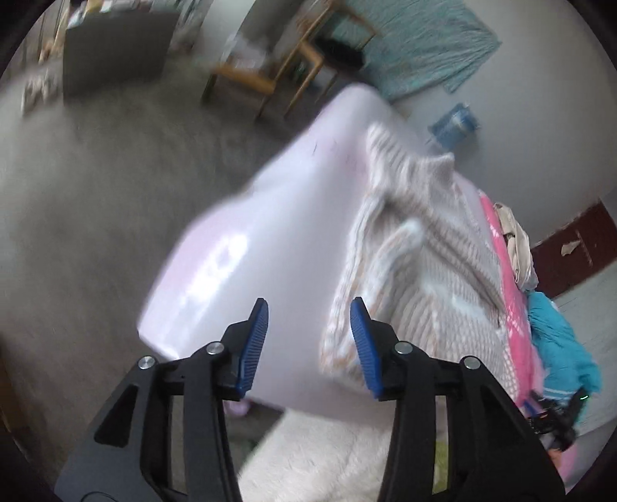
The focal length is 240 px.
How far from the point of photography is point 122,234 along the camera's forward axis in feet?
1.728

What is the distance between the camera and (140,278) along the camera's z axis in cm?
52.0

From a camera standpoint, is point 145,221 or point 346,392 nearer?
point 346,392

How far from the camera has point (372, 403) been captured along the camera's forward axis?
182 mm

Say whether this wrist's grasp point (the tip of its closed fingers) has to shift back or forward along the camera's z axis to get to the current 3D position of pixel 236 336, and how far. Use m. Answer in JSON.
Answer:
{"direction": "back", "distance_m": 0.047}

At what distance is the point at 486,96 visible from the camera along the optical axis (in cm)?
118.8

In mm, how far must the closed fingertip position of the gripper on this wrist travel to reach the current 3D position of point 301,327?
66

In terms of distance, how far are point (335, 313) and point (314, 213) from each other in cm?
10.2

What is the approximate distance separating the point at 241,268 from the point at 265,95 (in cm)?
99.1

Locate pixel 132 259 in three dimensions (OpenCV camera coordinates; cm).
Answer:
(-49.7, 3.7, 52.3)

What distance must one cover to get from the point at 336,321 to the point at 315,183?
0.495 ft

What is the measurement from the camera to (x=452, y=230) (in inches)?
11.89

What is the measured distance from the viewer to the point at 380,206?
26.3 centimetres

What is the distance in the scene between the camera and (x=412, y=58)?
1.197 m

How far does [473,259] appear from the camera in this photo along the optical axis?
30.2 cm

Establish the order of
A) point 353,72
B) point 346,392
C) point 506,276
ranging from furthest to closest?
point 353,72
point 506,276
point 346,392

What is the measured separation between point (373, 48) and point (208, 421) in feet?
6.428

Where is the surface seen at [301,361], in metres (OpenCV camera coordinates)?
(-0.006, 0.092, 0.174)

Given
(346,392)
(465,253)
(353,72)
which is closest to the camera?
(346,392)

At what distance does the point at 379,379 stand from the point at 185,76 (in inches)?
57.83

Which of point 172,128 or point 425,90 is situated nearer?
point 172,128

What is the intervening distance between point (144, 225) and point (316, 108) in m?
1.289

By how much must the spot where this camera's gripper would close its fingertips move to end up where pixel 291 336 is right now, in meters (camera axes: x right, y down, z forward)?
(-0.015, 0.038, 0.049)

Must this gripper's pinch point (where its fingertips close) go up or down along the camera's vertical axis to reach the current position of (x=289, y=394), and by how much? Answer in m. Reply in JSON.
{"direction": "down", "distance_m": 0.080}

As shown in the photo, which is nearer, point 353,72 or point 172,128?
point 172,128

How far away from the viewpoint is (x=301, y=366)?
0.564ft

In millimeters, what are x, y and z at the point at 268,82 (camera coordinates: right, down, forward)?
(-188, -739, 867)
